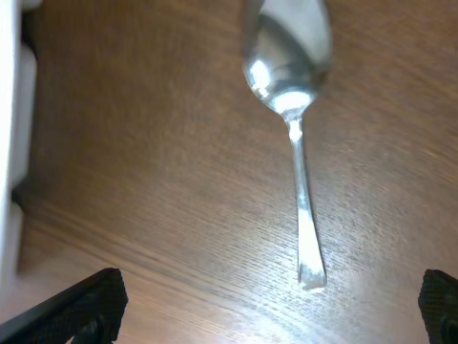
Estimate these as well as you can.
The planar move that aligns the end effector with the spoon @ (x=287, y=29) is 1 centimetre right and 7 centimetres up.
The scene depth at the spoon @ (x=287, y=29) is 14 centimetres.
